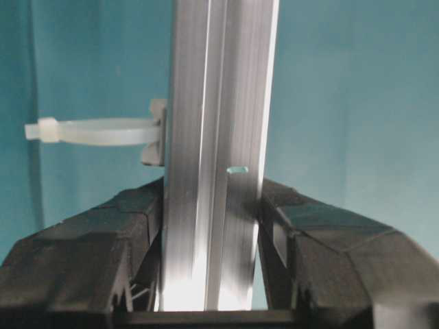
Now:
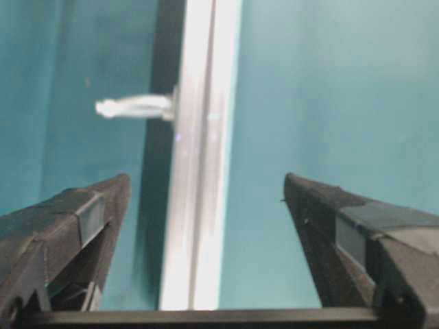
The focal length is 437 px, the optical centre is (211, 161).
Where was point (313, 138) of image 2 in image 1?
[282, 111]
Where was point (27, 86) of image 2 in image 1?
[84, 87]
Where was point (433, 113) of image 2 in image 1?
[370, 89]
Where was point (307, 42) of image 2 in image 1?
[280, 38]
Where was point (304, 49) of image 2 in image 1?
[278, 44]
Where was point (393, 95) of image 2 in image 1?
[342, 76]
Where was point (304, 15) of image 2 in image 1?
[278, 16]
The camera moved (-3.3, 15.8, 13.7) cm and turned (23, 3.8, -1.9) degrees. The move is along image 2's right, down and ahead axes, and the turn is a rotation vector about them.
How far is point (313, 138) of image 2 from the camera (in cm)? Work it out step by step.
Match in image 1: (282, 111)
Lens distortion: small
With the camera's turn undone = (282, 111) rotated by (-23, -3.8, 1.9) degrees = (253, 292)
Parallax in y = 292 - 138 = 154 px
Pixels from centre = 292 - 161 = 131 px
Depth = (focal length × move down - pixels from centre × move ahead) / parallax = (437 × 15.8 - 131 × 13.7) / 154 = (6904.6 - 1794.7) / 154 = 5109.9 / 154 = 33.2 cm
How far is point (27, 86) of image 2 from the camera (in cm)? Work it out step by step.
Match in image 1: (84, 87)
Lens distortion: small
With the camera's turn undone = (84, 87) rotated by (-23, -3.8, 1.9) degrees = (50, 260)
Parallax in y = 260 - 86 = 174 px
Pixels from centre = 260 - 161 = 99 px
Depth = (focal length × move down - pixels from centre × move ahead) / parallax = (437 × 15.8 - 99 × 13.7) / 174 = (6904.6 - 1356.3) / 174 = 5548.3 / 174 = 31.9 cm
